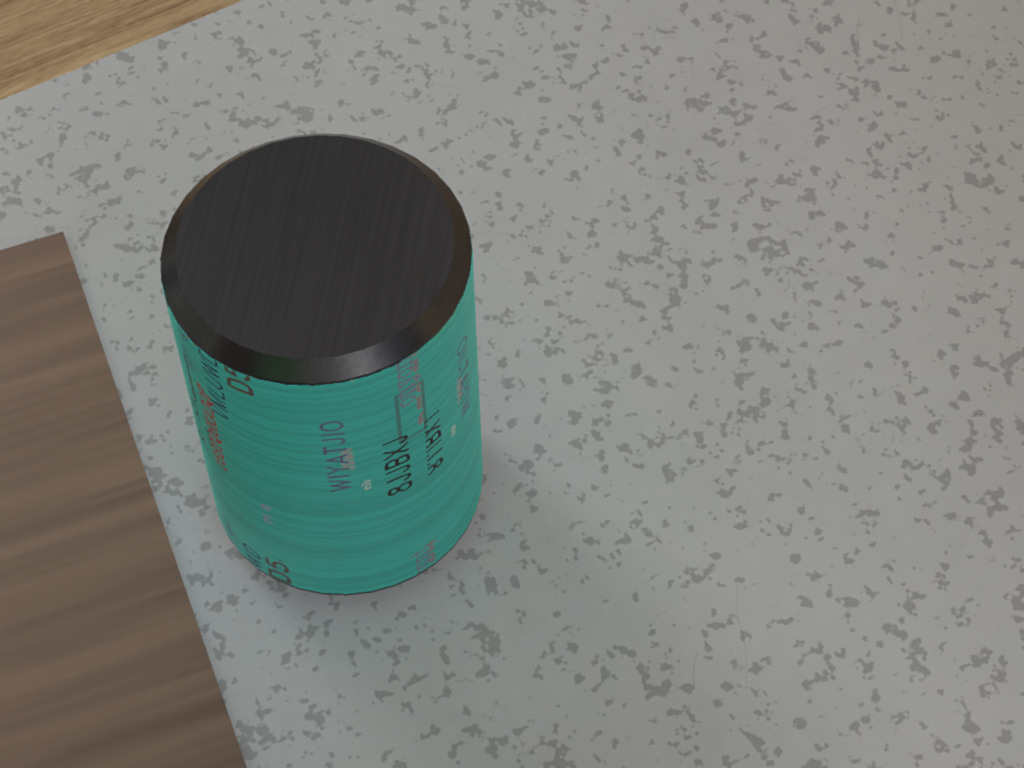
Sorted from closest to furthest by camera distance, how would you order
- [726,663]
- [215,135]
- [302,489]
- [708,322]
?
1. [302,489]
2. [726,663]
3. [708,322]
4. [215,135]

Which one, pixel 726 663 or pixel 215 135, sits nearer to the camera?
pixel 726 663

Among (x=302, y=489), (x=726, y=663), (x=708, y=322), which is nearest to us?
(x=302, y=489)

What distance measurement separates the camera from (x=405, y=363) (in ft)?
1.683

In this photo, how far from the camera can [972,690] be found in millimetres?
579

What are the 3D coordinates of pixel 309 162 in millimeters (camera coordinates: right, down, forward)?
(-49, -54, 538)

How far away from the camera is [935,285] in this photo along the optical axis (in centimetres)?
65.0

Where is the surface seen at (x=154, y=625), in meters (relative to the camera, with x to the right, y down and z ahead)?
(-0.095, 0.064, 0.590)

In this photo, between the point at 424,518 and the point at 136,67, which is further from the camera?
the point at 136,67

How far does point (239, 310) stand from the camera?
20.22 inches

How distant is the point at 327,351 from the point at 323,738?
11.9cm

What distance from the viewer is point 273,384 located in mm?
509

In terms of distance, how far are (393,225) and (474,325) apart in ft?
0.118

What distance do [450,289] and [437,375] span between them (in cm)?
2.3

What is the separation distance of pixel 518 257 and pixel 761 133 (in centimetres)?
8.8

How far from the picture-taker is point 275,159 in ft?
1.766

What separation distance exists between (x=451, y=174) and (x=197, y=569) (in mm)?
151

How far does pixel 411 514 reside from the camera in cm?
56.8

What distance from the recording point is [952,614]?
0.591 meters

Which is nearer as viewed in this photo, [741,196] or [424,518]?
[424,518]

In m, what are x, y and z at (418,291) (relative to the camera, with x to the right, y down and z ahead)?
(-0.022, -0.021, 0.516)

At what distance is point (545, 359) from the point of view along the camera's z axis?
0.638m
